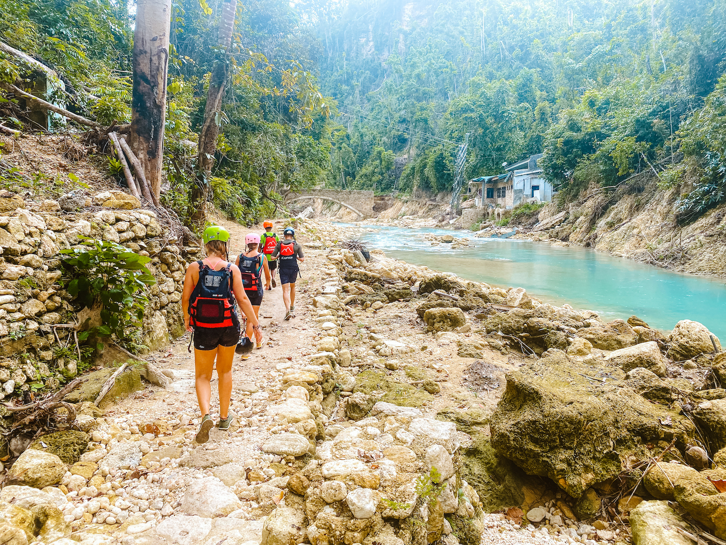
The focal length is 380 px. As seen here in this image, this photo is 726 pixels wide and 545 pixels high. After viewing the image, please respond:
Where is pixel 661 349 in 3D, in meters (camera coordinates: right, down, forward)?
(4.69, 1.20, 5.97)

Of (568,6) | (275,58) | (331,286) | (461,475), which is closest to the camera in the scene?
(461,475)

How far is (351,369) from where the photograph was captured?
5137 mm

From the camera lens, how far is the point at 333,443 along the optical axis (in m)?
2.71

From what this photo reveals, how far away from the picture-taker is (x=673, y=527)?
233 centimetres

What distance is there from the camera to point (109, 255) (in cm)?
373

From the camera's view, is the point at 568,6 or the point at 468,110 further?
the point at 568,6

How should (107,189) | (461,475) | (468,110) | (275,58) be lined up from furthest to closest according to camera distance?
(468,110) > (275,58) > (107,189) > (461,475)

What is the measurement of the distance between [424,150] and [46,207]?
173 feet

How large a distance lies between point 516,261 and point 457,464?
16.6 m

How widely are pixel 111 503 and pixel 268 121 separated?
54.7ft

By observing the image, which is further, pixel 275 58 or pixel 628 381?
pixel 275 58

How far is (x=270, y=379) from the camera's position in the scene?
13.4 feet

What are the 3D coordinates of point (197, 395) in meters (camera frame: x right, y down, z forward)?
(-1.33, 0.99, 3.07)

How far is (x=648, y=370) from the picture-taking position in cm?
430

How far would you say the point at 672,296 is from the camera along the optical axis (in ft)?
36.4

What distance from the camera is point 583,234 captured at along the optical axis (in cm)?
2281

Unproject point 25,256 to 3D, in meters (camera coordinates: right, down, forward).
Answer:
(-2.92, -0.14, 3.29)

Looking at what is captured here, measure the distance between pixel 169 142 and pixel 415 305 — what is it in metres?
6.02

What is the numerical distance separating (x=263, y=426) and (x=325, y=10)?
121 ft

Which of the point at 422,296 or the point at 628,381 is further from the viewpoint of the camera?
the point at 422,296

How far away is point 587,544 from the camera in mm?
2576

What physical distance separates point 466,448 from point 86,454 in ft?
9.65
